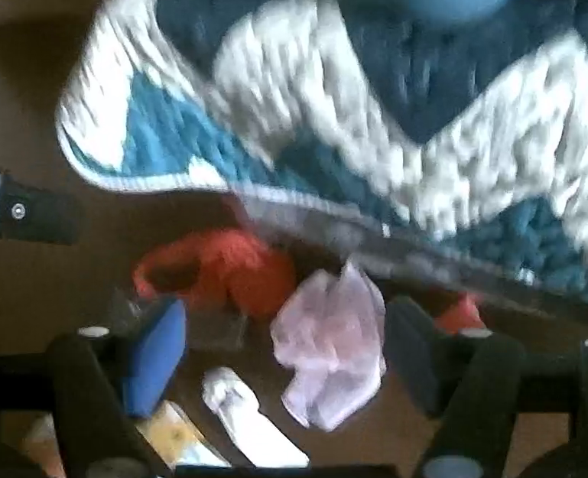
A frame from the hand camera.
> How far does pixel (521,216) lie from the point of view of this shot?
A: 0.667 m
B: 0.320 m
B: 0.320 m
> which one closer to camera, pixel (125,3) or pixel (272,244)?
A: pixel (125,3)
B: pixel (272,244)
A: pixel (125,3)
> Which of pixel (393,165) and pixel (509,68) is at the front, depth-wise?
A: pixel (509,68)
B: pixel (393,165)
A: pixel (509,68)
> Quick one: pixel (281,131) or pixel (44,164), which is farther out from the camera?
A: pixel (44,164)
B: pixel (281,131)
A: pixel (44,164)
